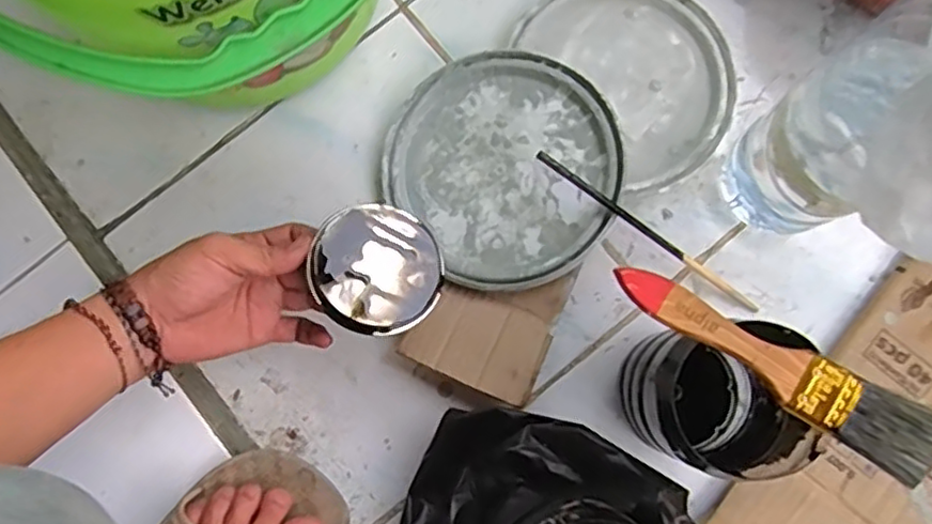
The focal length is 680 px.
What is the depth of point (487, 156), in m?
0.49
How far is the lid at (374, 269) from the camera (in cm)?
43.4
